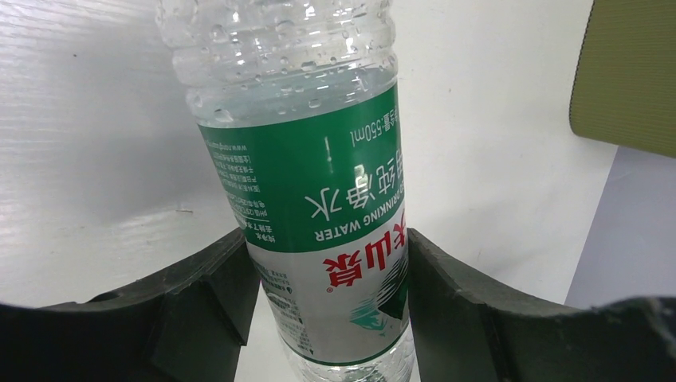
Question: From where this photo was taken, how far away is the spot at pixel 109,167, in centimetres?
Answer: About 16.3 centimetres

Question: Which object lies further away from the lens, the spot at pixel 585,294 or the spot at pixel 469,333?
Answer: The spot at pixel 585,294

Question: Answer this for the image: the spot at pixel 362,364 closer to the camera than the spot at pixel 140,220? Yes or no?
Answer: Yes

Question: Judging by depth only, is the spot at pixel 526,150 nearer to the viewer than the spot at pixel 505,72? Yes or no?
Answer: No

